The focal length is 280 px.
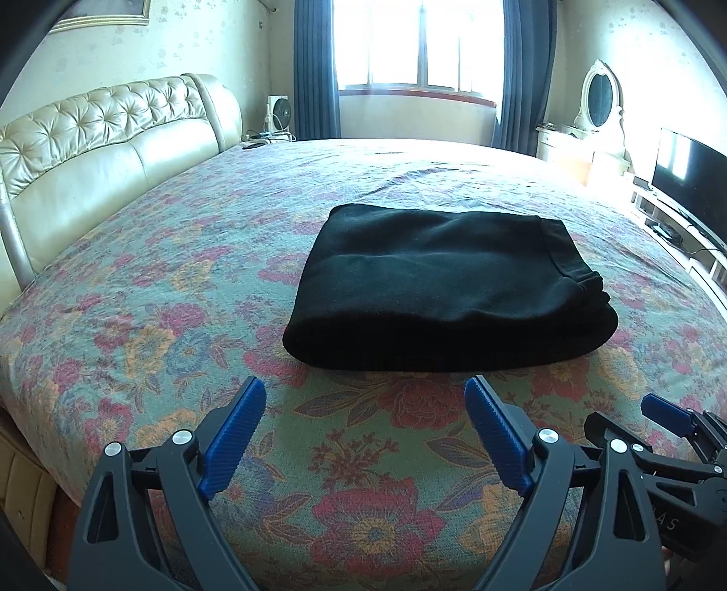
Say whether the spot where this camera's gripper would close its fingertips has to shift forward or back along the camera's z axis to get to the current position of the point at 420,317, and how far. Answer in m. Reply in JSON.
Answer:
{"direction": "forward", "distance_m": 0.057}

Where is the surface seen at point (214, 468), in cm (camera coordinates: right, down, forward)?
(-4.5, 4.8, 6.4)

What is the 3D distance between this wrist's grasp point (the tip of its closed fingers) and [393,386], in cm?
8.4

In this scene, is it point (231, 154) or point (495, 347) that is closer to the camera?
point (495, 347)

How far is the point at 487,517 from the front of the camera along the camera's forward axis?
0.404 feet

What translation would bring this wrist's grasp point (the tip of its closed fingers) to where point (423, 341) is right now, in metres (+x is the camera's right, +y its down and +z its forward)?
(0.042, -0.009, 0.064)

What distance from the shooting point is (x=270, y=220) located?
0.461 m

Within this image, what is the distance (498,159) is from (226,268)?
1.190 m

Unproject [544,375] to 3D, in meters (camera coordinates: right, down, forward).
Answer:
(0.159, 0.063, 0.205)

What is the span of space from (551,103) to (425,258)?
344.3cm

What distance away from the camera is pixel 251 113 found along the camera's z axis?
194.5cm

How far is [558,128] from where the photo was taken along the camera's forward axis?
6.416 ft

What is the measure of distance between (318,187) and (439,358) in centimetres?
52.9

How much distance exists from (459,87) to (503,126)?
0.654 meters

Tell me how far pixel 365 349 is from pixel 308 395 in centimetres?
5.6

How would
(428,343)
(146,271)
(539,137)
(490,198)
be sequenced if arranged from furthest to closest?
(539,137)
(490,198)
(146,271)
(428,343)

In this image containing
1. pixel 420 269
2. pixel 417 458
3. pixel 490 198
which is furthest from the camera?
pixel 490 198

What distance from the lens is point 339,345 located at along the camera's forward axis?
0.202m

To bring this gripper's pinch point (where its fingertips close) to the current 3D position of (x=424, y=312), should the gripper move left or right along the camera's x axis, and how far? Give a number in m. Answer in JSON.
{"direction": "right", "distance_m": 0.042}

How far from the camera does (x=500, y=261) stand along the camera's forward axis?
0.841ft

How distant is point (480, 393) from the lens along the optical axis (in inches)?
3.91

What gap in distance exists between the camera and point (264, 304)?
28.3 centimetres

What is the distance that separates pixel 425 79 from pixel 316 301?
3.275 metres

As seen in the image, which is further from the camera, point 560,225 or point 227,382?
point 560,225

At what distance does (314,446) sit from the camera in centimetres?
16.8

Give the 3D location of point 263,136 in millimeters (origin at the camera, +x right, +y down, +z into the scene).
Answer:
(-735, -1218, 1646)

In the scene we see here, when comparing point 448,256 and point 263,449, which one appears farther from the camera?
point 448,256
